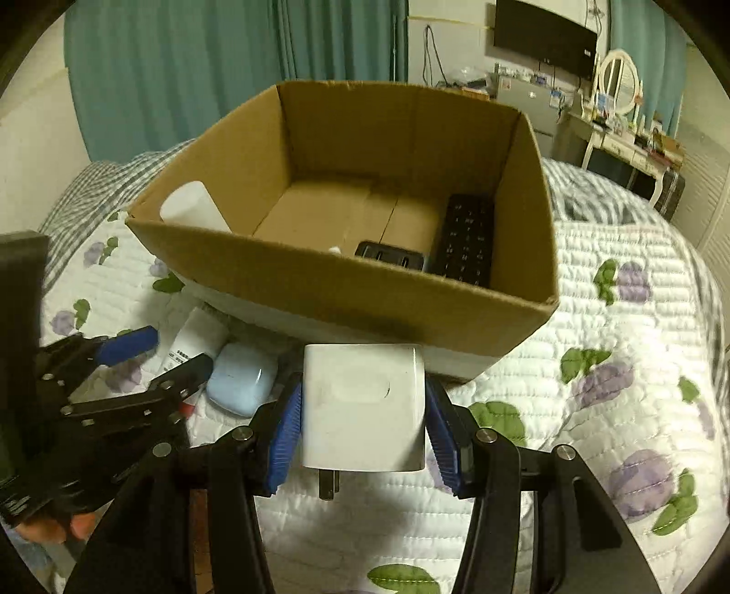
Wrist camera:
### closer to camera: the spot at <293, 195> or the spot at <564, 369>?
spot at <564, 369>

### Give the depth of the spot at <345, 294> relative to the camera. (in mm) Just the number.
103

### Q: distance between the spot at <345, 294> and the spot at <433, 229> (mm)? Just the number.
153

### If you measured from the camera, would the spot at <508, 528> or the spot at <271, 222> be closer?
spot at <508, 528>

### Give an estimate of the distance between the spot at <499, 108> and the spot at <271, 222>. (in mm) Just the number.
223

### Work out how far the spot at <433, 229> is from the camera's viewpoint. (in mm) Just the number.
228

